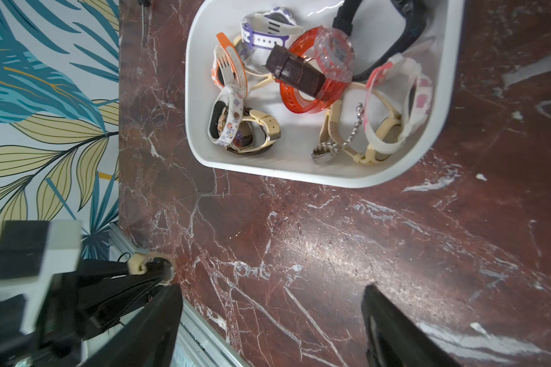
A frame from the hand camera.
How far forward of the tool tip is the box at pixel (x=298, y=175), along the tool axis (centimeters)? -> roughly 8.2 centimeters
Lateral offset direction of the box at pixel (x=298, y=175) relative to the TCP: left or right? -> right
